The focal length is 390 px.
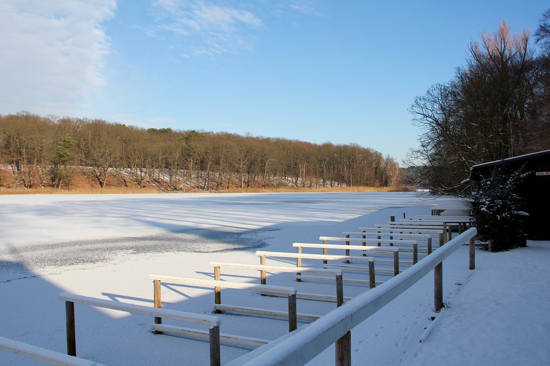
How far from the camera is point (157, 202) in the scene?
113ft

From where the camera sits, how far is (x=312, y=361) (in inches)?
146

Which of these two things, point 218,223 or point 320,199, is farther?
point 320,199

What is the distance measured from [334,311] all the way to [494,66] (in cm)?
3147

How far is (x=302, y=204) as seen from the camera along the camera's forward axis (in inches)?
1296

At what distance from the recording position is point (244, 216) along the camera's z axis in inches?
849

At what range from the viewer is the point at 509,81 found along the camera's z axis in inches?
1056

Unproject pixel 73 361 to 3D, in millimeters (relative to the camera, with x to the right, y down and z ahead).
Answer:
(-1161, 1028, 2202)

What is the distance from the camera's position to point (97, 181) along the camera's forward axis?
76.3 metres

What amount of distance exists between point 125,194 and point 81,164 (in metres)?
33.4

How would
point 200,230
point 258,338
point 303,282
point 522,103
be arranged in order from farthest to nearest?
point 522,103
point 200,230
point 303,282
point 258,338

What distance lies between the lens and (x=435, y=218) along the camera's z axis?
1412cm

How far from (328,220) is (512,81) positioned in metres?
17.5

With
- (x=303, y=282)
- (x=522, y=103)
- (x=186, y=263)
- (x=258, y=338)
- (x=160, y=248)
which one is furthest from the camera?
(x=522, y=103)

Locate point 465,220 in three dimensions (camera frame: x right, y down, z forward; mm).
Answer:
(6343, 1239, 13156)

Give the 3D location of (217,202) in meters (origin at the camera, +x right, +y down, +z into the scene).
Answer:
(-5.29, 1.79, 35.66)

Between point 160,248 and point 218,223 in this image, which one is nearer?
point 160,248

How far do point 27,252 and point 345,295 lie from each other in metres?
8.91

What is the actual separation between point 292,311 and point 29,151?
78.7m

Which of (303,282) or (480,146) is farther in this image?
(480,146)

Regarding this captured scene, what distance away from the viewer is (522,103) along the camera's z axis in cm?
2638

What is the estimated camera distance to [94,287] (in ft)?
23.2

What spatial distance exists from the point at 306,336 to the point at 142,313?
2.36 metres
